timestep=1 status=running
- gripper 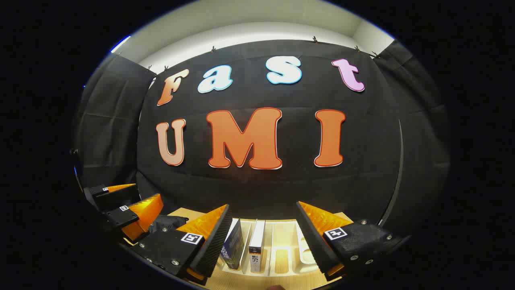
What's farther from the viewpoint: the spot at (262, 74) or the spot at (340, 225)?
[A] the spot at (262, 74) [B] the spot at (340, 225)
[A] the spot at (262, 74)
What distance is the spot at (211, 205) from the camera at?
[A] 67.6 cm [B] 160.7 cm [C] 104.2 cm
[A] 67.6 cm
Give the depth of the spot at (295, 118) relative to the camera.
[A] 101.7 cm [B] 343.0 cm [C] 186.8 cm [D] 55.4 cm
[D] 55.4 cm
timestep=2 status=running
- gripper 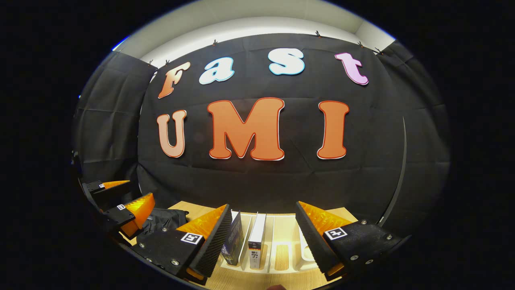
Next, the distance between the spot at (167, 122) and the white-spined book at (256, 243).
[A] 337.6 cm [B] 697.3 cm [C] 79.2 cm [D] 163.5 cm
[C] 79.2 cm
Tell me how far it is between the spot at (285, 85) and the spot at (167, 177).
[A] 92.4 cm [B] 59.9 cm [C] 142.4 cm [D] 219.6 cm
[A] 92.4 cm
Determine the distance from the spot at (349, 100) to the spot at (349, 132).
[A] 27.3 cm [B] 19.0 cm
[B] 19.0 cm
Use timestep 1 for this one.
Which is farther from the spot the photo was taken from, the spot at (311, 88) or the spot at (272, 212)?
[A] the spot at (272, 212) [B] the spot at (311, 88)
[A] the spot at (272, 212)
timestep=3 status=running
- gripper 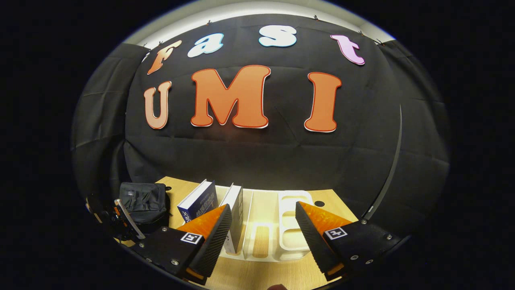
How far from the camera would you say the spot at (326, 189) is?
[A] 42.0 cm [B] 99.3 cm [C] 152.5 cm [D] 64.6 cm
[D] 64.6 cm
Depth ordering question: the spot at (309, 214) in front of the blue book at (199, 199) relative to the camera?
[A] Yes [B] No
[A] Yes
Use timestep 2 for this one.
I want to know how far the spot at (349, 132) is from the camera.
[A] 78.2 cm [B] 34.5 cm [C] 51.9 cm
[C] 51.9 cm
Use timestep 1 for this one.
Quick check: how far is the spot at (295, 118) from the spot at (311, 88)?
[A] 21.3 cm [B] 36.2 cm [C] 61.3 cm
[A] 21.3 cm
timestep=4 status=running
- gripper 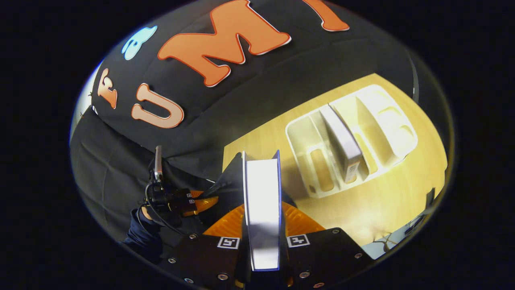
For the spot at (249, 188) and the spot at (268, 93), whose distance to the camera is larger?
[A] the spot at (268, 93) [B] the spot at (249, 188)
[A] the spot at (268, 93)
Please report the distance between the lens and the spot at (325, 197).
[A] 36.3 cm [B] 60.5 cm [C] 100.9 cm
[A] 36.3 cm
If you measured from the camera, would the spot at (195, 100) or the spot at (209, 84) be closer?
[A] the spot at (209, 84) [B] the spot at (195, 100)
[A] the spot at (209, 84)
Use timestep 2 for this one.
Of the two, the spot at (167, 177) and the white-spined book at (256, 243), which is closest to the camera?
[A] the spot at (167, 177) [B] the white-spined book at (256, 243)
[B] the white-spined book at (256, 243)
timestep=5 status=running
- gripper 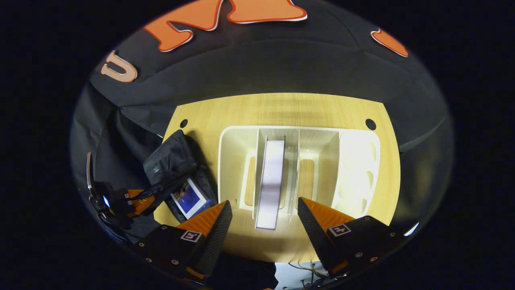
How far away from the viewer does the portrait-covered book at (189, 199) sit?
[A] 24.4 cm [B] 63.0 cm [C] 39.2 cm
[C] 39.2 cm
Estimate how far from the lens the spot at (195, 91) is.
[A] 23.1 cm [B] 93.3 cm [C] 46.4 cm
[C] 46.4 cm
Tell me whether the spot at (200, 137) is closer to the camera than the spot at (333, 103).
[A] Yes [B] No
[B] No
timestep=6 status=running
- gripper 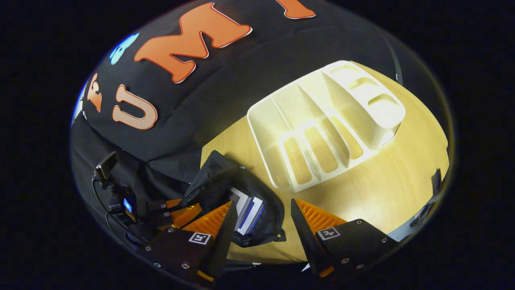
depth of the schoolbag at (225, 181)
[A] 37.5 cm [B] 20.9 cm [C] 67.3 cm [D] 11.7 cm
[A] 37.5 cm
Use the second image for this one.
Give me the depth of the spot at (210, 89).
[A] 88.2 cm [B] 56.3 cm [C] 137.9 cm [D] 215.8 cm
[B] 56.3 cm
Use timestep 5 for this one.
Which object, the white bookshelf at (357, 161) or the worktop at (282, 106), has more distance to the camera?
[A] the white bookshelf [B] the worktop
[B] the worktop
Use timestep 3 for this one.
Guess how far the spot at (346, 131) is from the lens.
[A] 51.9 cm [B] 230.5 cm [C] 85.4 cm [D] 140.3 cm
[A] 51.9 cm
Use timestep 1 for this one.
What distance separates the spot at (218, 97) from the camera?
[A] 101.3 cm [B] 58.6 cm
[B] 58.6 cm
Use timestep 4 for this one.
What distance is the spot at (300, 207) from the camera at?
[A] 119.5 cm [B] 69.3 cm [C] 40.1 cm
[C] 40.1 cm
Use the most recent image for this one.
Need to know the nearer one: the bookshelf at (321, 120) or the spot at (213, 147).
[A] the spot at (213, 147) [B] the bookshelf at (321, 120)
[B] the bookshelf at (321, 120)
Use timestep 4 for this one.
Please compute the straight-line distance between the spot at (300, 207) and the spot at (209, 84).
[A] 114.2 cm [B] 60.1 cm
[B] 60.1 cm
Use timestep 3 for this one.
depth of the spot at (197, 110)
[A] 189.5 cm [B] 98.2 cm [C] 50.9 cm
[C] 50.9 cm
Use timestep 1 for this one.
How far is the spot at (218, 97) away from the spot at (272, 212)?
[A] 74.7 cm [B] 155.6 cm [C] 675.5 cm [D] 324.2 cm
[A] 74.7 cm
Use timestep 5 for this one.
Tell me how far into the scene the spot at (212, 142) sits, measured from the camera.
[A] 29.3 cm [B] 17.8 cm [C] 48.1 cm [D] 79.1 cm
[C] 48.1 cm
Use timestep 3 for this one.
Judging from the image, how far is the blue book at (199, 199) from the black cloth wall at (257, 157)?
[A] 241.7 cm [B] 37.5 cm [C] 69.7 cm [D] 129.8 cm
[B] 37.5 cm
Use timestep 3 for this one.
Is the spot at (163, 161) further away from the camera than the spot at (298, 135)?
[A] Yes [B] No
[A] Yes
